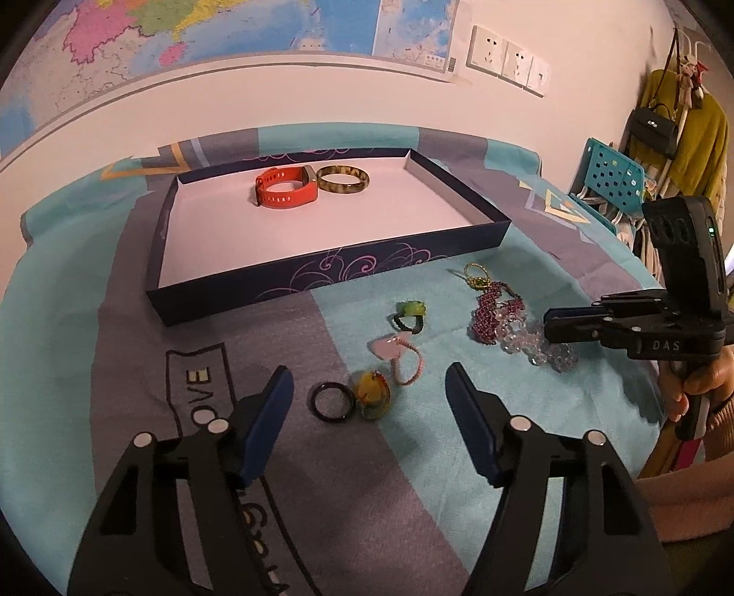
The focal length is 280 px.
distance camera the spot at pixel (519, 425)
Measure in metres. 0.071 metres.
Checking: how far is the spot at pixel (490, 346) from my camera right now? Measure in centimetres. 17.4 centimetres.
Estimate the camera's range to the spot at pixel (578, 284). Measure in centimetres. 24.1 centimetres.
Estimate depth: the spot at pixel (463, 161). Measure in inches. 18.6 inches.
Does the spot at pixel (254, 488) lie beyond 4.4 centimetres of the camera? Yes.
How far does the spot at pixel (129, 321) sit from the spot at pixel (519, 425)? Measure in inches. 8.9 inches.
